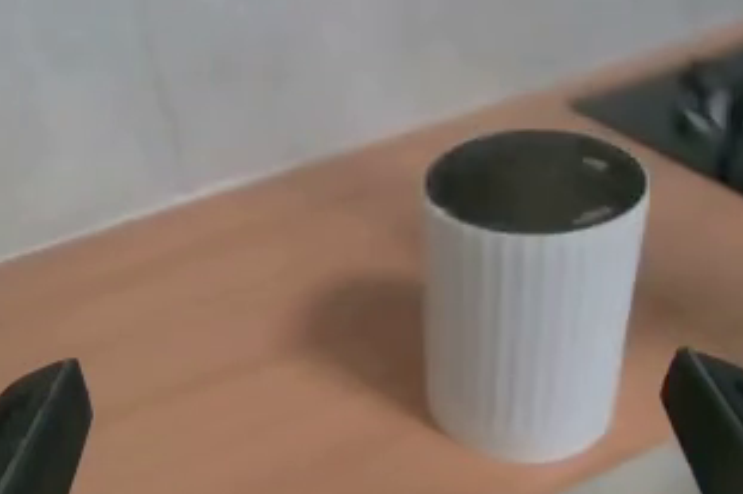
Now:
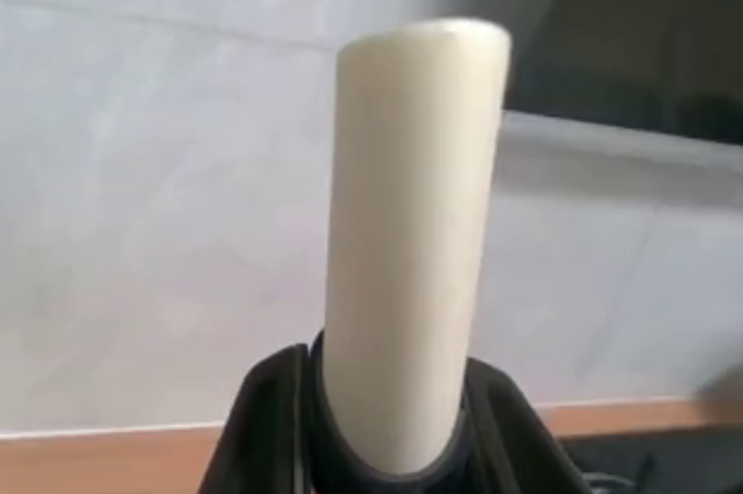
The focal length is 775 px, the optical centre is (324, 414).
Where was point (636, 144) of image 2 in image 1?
out of view
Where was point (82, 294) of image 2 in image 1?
[254, 47]
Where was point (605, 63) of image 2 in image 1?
out of view
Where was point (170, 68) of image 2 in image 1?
out of view
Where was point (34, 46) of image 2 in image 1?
out of view
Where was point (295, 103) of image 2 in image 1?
out of view
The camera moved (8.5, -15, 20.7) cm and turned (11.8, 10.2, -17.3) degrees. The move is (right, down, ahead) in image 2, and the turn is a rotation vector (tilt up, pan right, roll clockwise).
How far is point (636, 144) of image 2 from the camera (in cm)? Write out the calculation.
Match in image 1: out of view, so can't triangulate
Depth by eye ~ 71.2 cm
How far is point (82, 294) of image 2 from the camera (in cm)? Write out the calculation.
Match in image 1: (254, 47)
Lens distortion: small
With the camera's turn undone = (254, 47) rotated by (-11.8, -10.2, 17.3) degrees = (208, 197)
Shift in x = 208 - 82 = 126 px
Pixels from centre = 208 - 324 = -116 px
Depth = (focal length * move right - pixels from centre * move ahead) / shift = (775 * 8.5 - (-116) * 20.7) / 126 = (6587.5 - (-2401.2)) / 126 = 8988.7 / 126 = 71.3 cm
